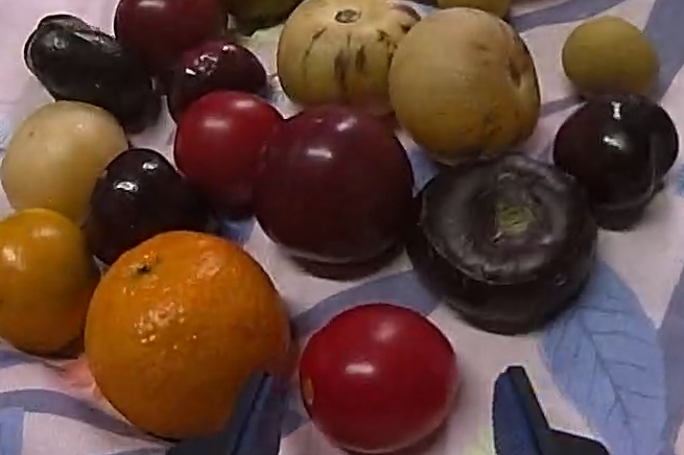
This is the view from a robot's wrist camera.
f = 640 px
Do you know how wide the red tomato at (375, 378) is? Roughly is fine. 3 centimetres
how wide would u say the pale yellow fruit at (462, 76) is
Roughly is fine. 4 centimetres
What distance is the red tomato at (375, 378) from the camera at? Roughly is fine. 12 centimetres
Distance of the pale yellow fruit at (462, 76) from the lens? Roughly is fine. 15 centimetres
